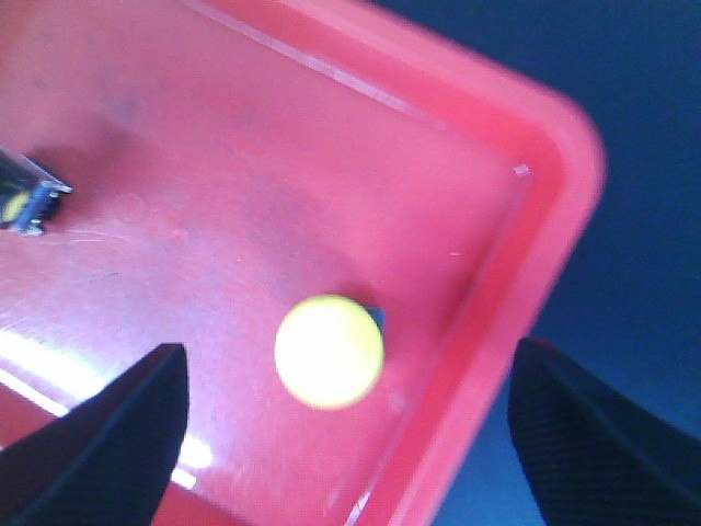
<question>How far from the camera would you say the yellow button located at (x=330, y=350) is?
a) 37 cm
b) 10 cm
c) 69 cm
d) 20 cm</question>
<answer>d</answer>
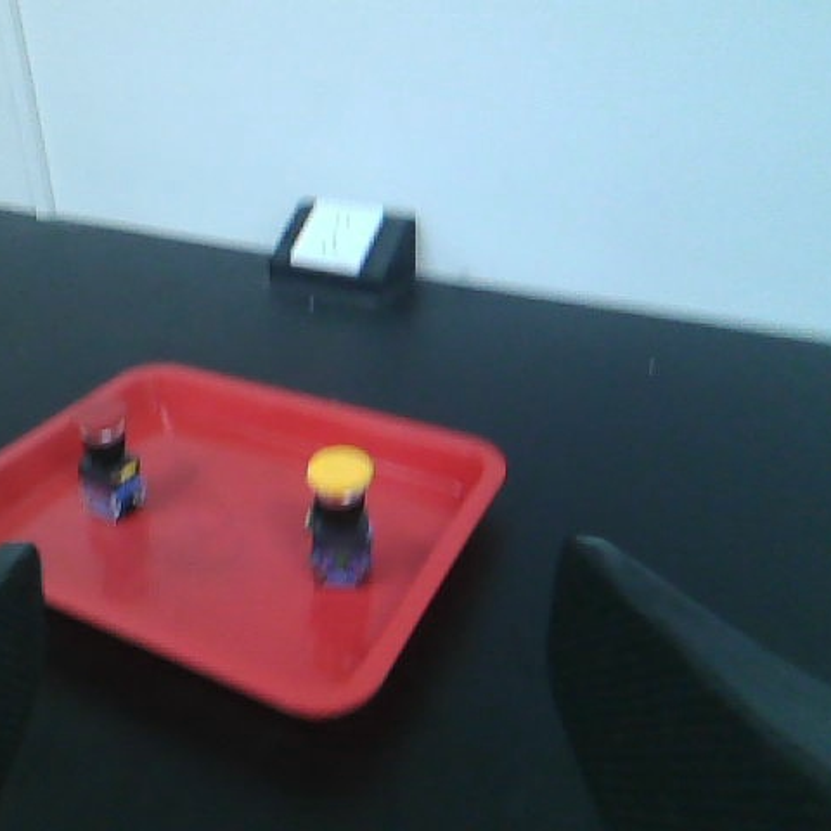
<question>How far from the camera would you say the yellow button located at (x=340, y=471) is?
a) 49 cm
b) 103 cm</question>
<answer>a</answer>
